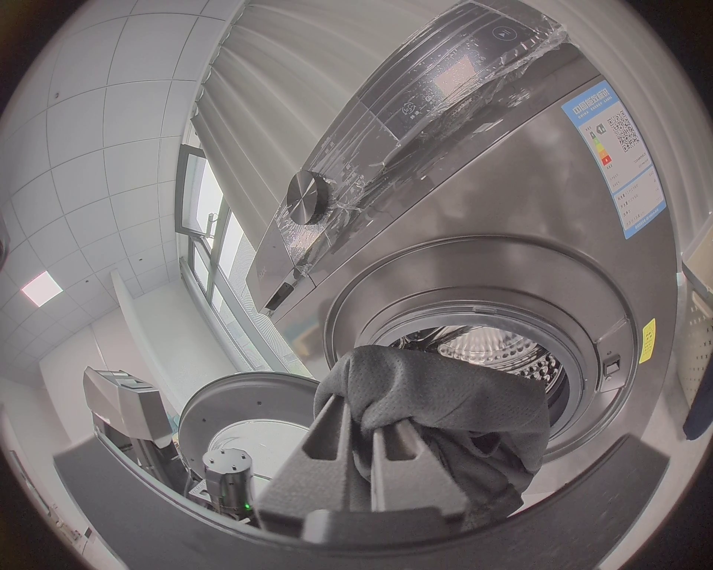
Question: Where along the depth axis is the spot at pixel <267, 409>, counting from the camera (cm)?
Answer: 28.3

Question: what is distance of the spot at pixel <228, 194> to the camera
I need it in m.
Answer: 1.137

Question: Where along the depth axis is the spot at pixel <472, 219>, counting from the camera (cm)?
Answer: 13.2

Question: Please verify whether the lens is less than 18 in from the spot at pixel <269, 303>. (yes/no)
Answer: Yes.

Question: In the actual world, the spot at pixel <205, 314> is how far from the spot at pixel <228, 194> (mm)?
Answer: 2845

